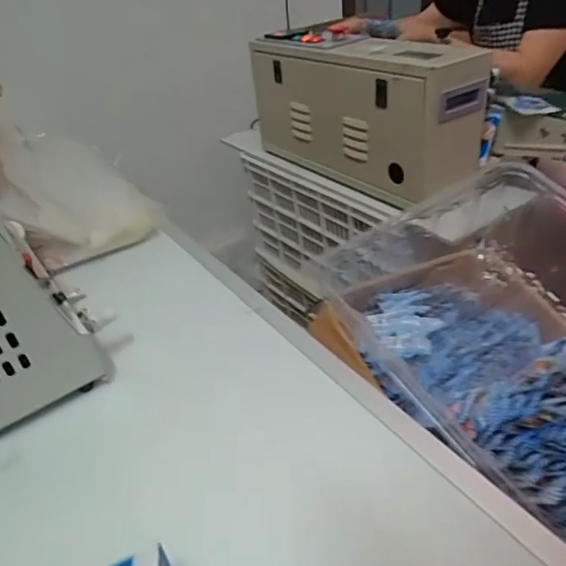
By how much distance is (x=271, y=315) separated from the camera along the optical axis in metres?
0.61

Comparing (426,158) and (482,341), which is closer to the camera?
(482,341)

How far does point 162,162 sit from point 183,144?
0.15m

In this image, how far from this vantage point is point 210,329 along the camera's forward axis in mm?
621

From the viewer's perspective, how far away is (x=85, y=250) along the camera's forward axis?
2.506 ft

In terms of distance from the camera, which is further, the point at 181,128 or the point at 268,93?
the point at 181,128

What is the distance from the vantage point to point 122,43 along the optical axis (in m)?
1.08

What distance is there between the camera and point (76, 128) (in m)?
1.40

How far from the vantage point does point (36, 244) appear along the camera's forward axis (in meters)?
0.74

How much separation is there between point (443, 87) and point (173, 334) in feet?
1.80

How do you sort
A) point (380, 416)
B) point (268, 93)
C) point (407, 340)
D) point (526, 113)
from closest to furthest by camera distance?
1. point (380, 416)
2. point (407, 340)
3. point (526, 113)
4. point (268, 93)

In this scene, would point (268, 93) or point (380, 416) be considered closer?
point (380, 416)

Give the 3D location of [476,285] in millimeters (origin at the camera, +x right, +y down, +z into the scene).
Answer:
(279, 3, 705)

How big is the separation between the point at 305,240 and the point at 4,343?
0.84 meters

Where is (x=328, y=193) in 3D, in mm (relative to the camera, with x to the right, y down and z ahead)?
(96, -190, 1031)

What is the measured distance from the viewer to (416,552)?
0.38m

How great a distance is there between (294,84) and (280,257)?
19.04 inches

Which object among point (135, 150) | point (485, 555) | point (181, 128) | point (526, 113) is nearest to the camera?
point (485, 555)

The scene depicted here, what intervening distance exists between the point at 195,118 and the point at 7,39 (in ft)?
1.54

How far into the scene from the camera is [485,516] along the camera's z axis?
15.04 inches

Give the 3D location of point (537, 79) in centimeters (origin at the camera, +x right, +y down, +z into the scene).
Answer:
(59.4, -47.6, 113.9)

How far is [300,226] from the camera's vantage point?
1200 mm

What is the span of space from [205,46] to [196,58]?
0.06m
